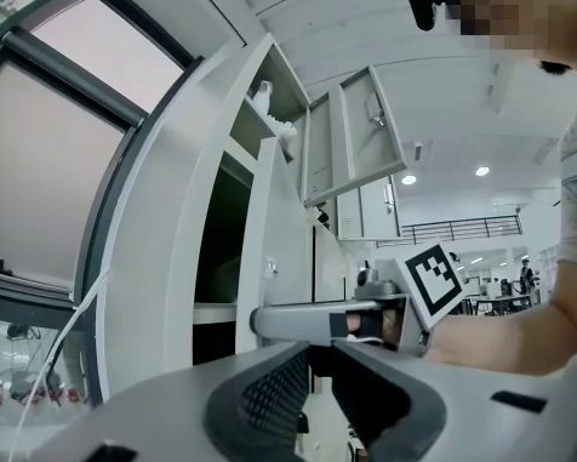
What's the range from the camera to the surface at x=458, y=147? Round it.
3.30 m
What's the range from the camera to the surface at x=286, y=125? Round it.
0.49 m
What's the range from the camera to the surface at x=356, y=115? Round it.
0.42 m
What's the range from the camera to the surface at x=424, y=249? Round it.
0.14 m
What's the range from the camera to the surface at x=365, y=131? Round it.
0.38 m
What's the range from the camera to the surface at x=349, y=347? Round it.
0.09 m
